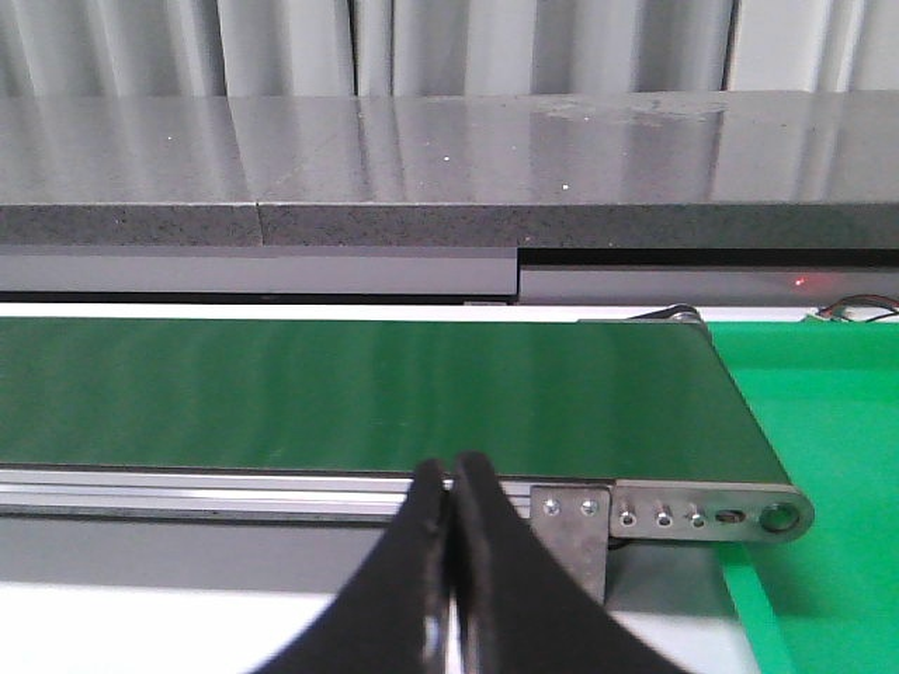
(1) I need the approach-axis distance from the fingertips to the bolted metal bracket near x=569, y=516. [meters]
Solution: about 0.150 meters
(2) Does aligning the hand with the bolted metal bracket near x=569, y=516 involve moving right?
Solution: yes
